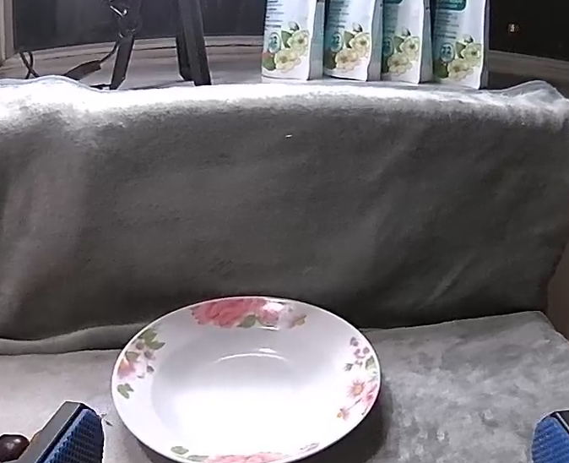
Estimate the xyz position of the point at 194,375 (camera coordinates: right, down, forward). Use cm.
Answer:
(-6.7, 10.4, 36.6)

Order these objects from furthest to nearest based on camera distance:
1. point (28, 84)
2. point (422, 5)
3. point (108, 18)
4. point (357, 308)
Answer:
point (108, 18) > point (422, 5) > point (357, 308) > point (28, 84)

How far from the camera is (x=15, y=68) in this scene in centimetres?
101.0

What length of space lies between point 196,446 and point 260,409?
62 mm

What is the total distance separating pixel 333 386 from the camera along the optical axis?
1.132ft

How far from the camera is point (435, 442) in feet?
1.011

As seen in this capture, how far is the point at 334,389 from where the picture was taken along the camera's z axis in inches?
13.38

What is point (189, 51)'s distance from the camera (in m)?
0.425

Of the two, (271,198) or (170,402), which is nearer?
(170,402)

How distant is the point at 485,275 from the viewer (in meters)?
0.431

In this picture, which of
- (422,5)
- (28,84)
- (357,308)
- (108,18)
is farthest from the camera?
(108,18)

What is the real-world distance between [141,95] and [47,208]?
110 millimetres

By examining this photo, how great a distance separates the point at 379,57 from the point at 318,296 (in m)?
0.282

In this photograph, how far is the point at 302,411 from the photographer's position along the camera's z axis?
333 millimetres

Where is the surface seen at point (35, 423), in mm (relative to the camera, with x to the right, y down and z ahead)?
(-177, 131, 317)

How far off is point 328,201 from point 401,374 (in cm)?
14.2

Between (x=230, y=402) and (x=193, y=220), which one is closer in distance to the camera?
(x=230, y=402)

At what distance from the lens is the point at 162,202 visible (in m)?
0.373

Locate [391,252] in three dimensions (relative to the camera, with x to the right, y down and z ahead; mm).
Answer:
(86, 16, 414)

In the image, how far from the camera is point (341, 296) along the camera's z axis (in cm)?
42.5

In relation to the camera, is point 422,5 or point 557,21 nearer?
point 422,5

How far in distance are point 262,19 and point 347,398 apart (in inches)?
37.74

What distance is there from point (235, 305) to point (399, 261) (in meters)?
0.138
